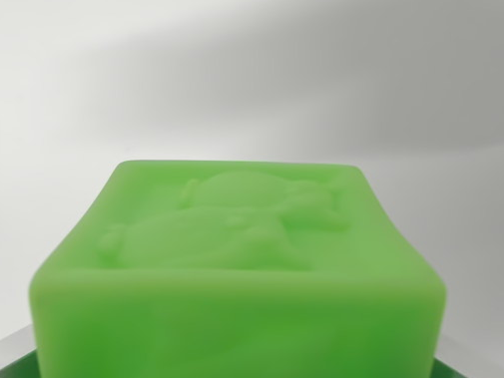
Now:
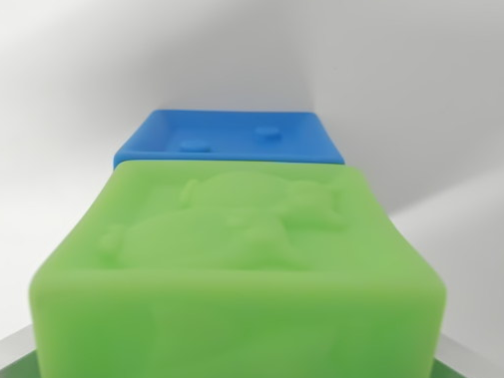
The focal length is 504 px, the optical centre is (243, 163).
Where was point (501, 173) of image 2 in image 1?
[63, 216]
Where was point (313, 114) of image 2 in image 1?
out of view
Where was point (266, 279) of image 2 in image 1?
moved
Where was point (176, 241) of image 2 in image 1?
moved
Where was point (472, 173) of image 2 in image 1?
[42, 212]
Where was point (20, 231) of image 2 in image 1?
out of view
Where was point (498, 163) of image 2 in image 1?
[60, 209]
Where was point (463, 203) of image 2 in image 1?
[38, 233]
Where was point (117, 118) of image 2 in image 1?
out of view
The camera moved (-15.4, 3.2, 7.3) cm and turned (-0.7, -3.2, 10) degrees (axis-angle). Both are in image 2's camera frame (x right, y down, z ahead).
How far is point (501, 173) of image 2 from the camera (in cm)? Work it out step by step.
Match in image 1: (63, 216)
Lens distortion: small
Corrected for the turn = (63, 216) rotated by (0.7, 3.2, -10) degrees = (105, 236)
Parallax in x = 105 - 501 = -396 px
Pixels from centre = 105 - 243 = -138 px
Depth = (focal length · move right - pixels from centre · move ahead) / parallax = (504 · (-15.4) - (-138) · 7.3) / (-396) = (-7761.6 - (-1007.4)) / (-396) = -6754.2 / (-396) = 17.1 cm
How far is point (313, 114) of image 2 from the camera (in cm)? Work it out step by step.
Match in image 1: out of view, so can't triangulate
Estimated depth ≈ 16.6 cm
